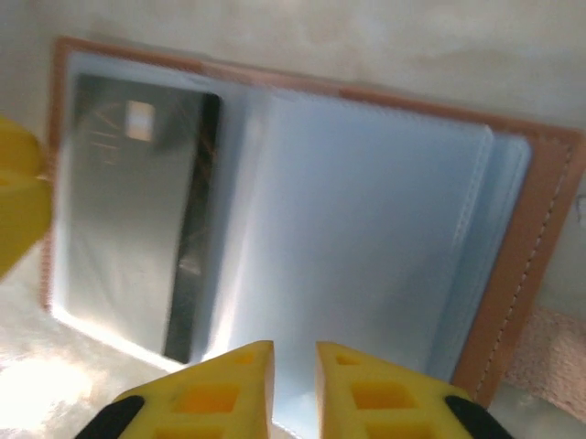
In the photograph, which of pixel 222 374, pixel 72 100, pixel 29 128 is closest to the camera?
pixel 222 374

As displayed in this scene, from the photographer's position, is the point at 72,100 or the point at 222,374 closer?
the point at 222,374

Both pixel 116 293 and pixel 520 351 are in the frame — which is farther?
pixel 116 293

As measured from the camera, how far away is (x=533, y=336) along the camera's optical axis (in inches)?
3.47

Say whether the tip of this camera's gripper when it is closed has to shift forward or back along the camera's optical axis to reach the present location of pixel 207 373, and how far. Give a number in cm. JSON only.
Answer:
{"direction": "back", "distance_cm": 2.1}

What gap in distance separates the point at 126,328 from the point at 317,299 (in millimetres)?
70

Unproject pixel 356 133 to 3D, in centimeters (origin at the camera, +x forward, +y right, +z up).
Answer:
(8.9, 1.6, 2.2)

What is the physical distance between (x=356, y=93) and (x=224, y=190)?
0.045 m

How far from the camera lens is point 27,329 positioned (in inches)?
6.27

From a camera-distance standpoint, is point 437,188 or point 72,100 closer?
point 437,188

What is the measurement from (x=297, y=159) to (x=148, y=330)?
0.077 meters

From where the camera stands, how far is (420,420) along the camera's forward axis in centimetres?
5.8

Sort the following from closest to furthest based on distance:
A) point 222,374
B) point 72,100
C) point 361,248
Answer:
1. point 222,374
2. point 361,248
3. point 72,100

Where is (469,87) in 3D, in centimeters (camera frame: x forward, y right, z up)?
(8.6, 4.3, 3.3)

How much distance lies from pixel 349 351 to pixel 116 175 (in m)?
0.089

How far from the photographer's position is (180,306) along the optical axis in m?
0.116

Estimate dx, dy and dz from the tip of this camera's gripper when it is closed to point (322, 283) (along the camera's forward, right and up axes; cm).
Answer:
(0.9, 0.8, 1.8)

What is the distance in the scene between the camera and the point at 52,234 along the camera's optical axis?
0.133 metres

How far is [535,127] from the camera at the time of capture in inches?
3.26

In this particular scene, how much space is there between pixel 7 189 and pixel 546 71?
13.2 cm

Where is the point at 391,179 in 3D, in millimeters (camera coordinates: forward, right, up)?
(88, 24, 11)

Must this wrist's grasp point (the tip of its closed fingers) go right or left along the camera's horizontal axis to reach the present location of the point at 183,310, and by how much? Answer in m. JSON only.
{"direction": "left", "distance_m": 0.036}

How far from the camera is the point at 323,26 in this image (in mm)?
96

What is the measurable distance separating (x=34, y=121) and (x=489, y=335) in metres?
0.174

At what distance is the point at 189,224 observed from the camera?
0.109 meters

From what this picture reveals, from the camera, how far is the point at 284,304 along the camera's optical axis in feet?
0.354

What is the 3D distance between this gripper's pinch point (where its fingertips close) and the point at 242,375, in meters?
0.025
